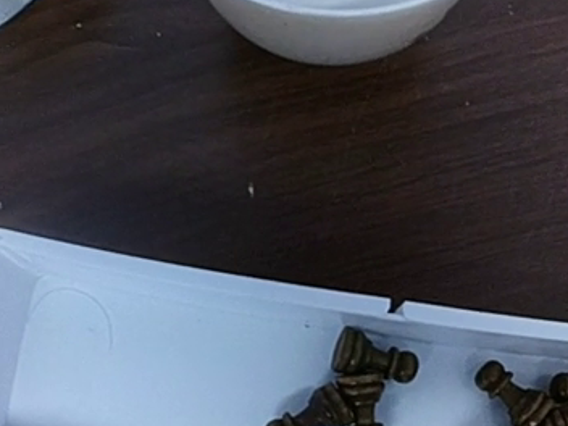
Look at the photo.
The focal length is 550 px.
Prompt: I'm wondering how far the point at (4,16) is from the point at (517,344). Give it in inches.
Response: about 10.3in

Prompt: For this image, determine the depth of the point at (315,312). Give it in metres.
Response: about 0.161m

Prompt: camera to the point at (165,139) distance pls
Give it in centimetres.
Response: about 21.5cm

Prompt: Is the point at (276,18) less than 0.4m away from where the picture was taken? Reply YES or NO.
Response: YES

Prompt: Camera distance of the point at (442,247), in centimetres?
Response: about 19.6cm

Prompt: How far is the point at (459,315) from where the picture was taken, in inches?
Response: about 5.8in

